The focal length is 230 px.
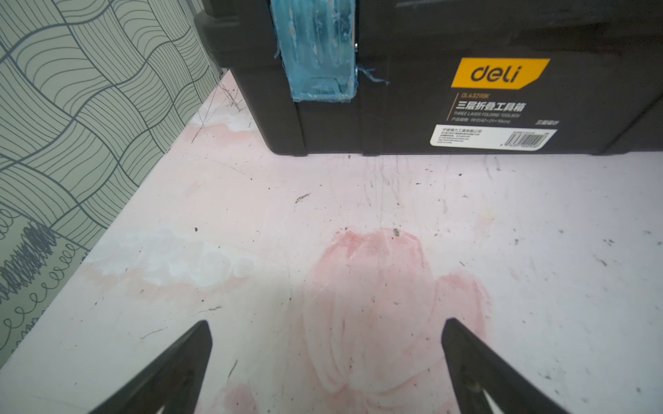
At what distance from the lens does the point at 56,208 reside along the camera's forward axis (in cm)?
22.7

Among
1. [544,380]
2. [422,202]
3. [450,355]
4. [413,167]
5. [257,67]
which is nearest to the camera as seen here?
[450,355]

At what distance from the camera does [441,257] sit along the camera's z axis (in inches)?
6.18

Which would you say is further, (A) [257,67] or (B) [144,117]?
(B) [144,117]

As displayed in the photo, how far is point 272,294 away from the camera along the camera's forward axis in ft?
0.517

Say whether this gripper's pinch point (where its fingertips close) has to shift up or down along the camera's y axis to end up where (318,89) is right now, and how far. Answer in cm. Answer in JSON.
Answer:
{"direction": "up", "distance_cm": 12.1}

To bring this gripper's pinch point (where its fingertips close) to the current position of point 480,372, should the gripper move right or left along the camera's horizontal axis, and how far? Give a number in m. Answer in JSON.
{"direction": "right", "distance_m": 0.048}

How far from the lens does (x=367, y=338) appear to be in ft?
0.445

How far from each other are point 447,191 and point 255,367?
0.580ft

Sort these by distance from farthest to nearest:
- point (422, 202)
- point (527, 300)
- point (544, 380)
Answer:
point (422, 202) > point (527, 300) > point (544, 380)

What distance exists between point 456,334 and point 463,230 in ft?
0.320

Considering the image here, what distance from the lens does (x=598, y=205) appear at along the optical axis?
0.163 metres

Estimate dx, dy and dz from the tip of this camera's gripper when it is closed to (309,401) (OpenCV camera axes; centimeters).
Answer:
(-0.9, 4.8, 2.7)

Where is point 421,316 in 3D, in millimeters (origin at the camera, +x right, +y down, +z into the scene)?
(56, 63, 138)

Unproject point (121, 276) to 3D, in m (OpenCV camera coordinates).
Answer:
(-0.161, 0.055, 0.182)

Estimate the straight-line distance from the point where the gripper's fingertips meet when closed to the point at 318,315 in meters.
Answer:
0.054

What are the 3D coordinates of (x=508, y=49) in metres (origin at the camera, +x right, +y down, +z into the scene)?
(0.106, -0.083, 0.135)

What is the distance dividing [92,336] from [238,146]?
186mm

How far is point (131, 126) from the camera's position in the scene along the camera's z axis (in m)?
0.291

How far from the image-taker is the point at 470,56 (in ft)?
0.462

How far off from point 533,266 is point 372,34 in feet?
0.541

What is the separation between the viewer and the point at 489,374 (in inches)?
2.73

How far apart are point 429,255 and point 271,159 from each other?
0.544ft

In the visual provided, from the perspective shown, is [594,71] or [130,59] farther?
[130,59]

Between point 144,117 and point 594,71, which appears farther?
point 144,117

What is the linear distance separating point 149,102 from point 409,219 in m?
0.357

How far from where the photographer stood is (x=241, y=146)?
257mm
